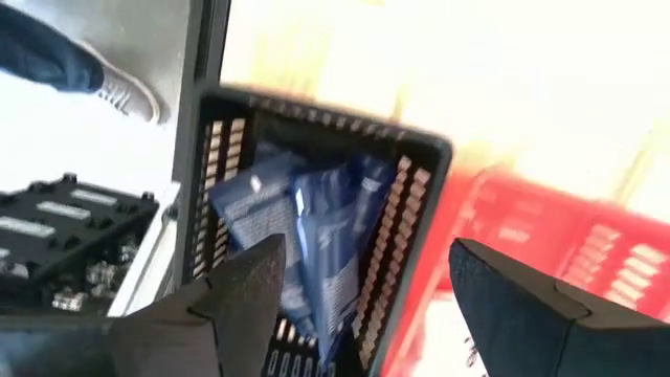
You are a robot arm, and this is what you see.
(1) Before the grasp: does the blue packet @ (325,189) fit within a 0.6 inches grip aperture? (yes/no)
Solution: no
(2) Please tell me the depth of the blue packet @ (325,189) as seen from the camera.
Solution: 6.3 inches
